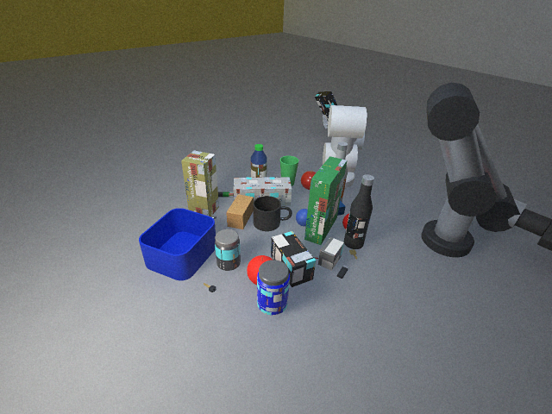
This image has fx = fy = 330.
How distant is point (299, 199) from the cup at (289, 168)?
Answer:
The cup at (289, 168) and point (299, 199) are 12.0 cm apart.
Can you tell how far point (186, 245) is from the camera?
Answer:
The camera's distance to point (186, 245) comes out to 97.9 cm.
From where the camera stands, is the cup at (289, 168) or the mug at (268, 217) closer?
Answer:
Between the mug at (268, 217) and the cup at (289, 168), the nearer to the camera turns out to be the mug.
Would you say the box at (324, 199) lies more than 50 cm from where the camera is?
Answer:
yes
Where along the depth axis is point (212, 272), counting from the camera?
Answer:
Along the camera's viewing axis, point (212, 272) is 89.8 cm out.
whats closer to the camera point (210, 181) or point (198, 120)
Answer:
Of point (210, 181) and point (198, 120), nearest the camera position is point (210, 181).
Is the separation between point (272, 285) and the camera under 100 cm?
Answer:
yes
